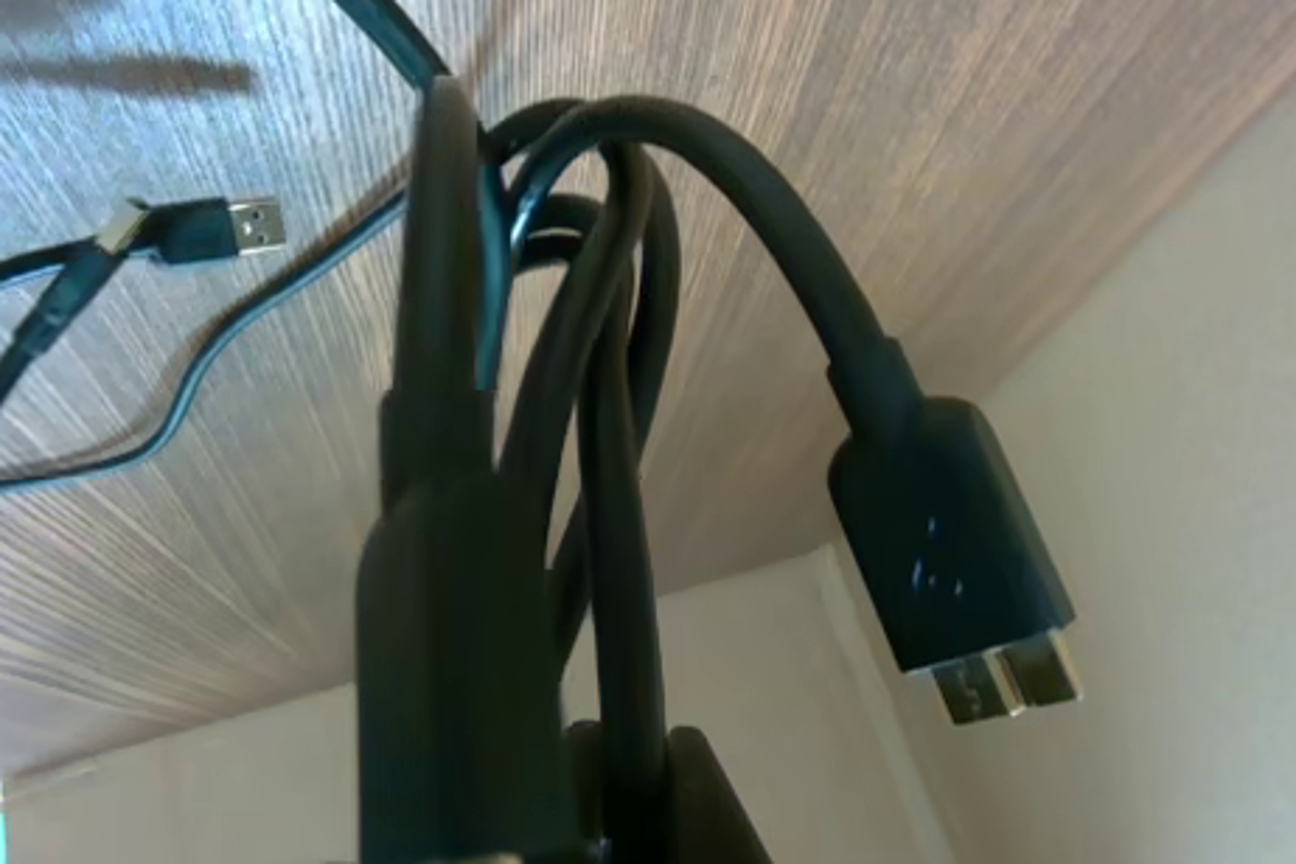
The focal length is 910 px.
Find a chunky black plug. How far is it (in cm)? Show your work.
Position in the image: (941, 534)
Opposite edges: (872, 602), (1036, 534)
Apparent size = sqrt((1036 - 872)**2 + (602 - 534)**2) = 178 px
True size ~ 1.6 cm
Depth = focal length * true size / apparent size = 910 * 1.6 / 178 = 8.2 cm
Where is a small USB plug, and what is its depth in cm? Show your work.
Position in the image: (200, 231)
Opposite edges: (144, 238), (280, 220)
Apparent size = sqrt((280 - 144)**2 + (238 - 220)**2) = 137 px
True size ~ 3.7 cm
Depth = focal length * true size / apparent size = 910 * 3.7 / 137 = 24.6 cm
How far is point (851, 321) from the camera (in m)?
0.087
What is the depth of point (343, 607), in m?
0.619
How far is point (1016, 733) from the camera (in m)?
0.701
